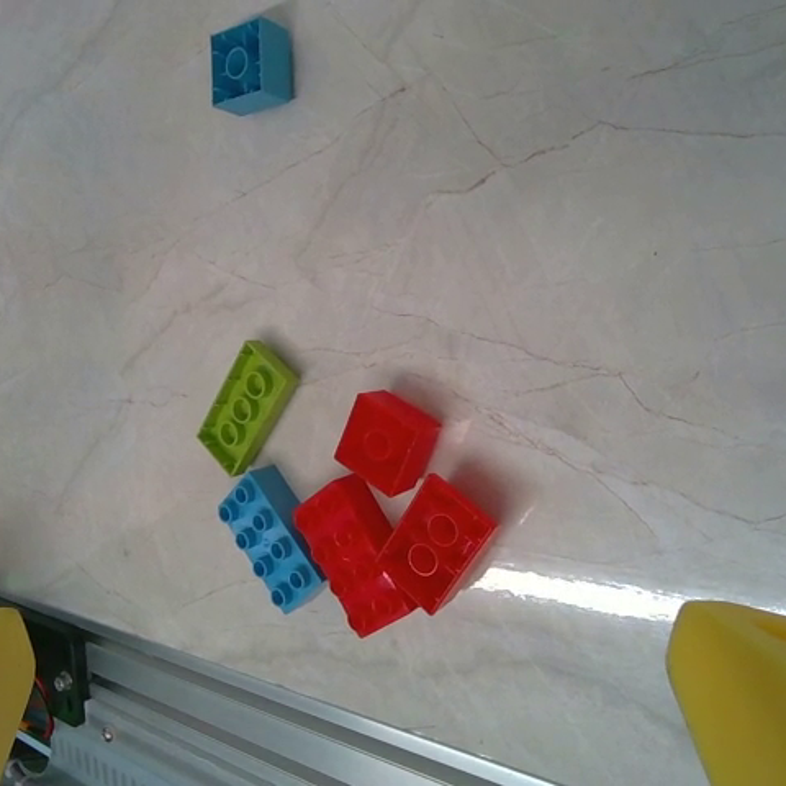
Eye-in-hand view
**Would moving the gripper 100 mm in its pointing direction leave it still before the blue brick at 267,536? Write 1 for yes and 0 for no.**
1

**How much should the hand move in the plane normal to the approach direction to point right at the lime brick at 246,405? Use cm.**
Left: 4.7 cm and down: 7.4 cm

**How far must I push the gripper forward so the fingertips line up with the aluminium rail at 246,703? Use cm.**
17.5 cm

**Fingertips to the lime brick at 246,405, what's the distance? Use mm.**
235 mm

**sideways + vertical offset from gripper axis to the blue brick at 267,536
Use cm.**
Left: 3.5 cm and down: 12.3 cm

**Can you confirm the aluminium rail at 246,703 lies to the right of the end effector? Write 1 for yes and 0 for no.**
0

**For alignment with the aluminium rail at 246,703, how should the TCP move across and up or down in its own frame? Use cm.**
Left: 5.2 cm and down: 23.7 cm

